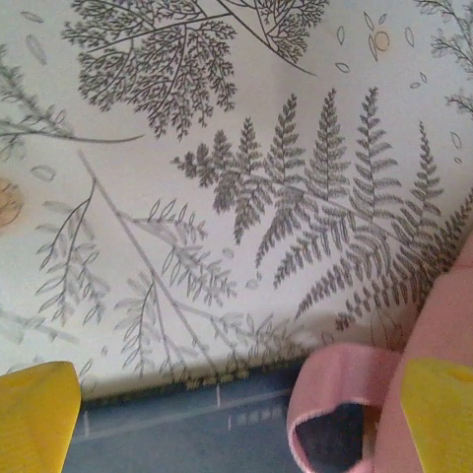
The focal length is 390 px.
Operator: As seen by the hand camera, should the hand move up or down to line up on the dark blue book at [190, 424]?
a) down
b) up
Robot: a
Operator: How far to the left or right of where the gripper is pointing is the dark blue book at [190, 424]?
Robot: 0.019 meters left
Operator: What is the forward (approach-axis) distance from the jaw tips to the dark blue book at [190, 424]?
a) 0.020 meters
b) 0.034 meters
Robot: b
